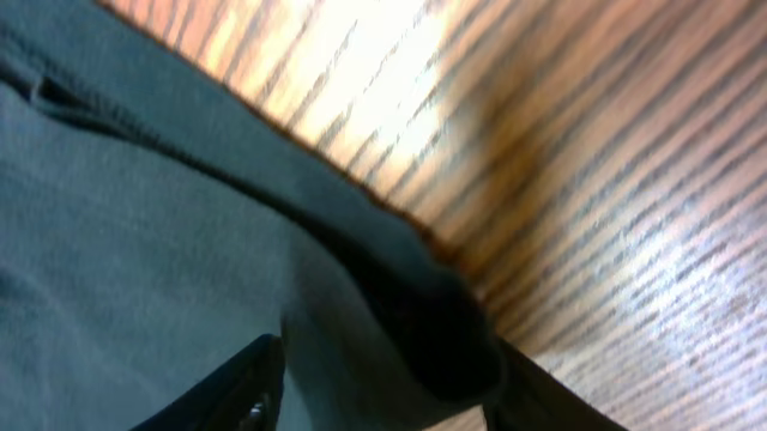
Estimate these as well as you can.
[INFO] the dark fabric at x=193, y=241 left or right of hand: left
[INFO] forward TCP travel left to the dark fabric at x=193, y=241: 1.7 cm
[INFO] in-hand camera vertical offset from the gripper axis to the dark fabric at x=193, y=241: up: 2.3 cm
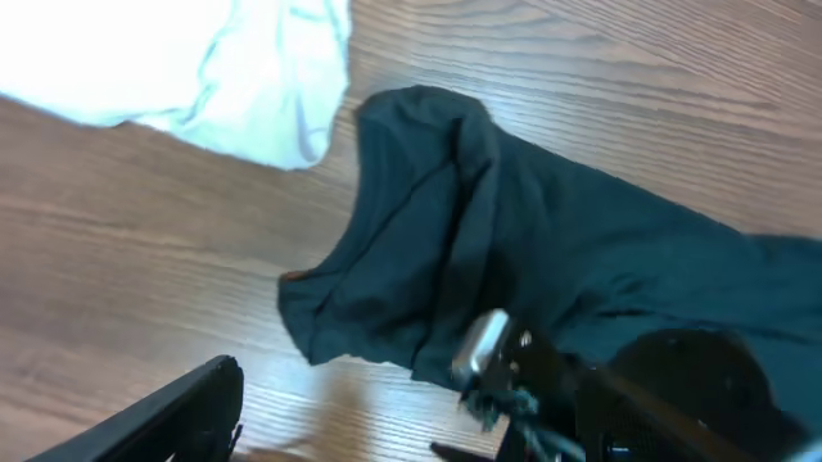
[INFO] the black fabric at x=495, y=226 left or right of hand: right
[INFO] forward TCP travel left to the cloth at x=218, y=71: 24.3 cm
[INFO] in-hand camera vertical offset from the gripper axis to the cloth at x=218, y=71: up: 4.5 cm
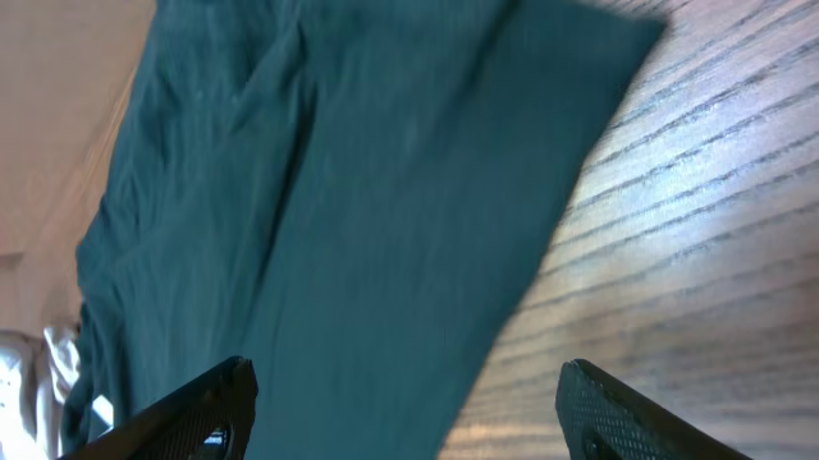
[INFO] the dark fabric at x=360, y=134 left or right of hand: left
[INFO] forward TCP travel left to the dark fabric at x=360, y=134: 15.5 cm
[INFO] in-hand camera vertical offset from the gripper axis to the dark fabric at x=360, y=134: up: 2.4 cm
